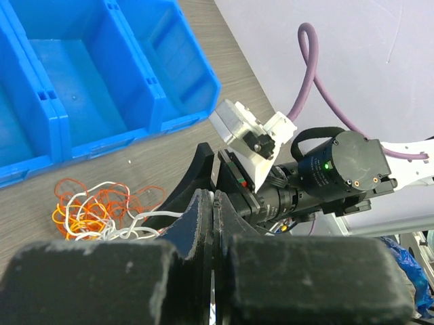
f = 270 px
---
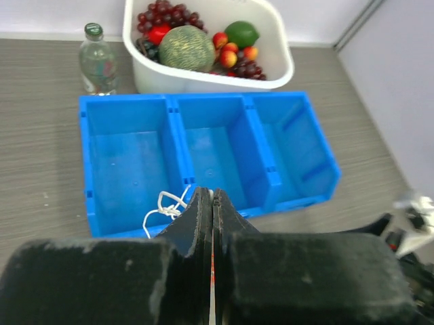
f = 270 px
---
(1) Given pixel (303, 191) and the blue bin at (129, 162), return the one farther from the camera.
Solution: Pixel (303, 191).
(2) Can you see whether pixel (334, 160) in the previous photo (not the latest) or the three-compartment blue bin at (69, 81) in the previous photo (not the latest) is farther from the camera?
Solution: The three-compartment blue bin at (69, 81) in the previous photo (not the latest).
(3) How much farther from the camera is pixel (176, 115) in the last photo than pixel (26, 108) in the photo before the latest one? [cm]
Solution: 13 centimeters.
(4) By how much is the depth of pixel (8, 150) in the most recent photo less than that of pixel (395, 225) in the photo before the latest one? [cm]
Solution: 28 centimeters.
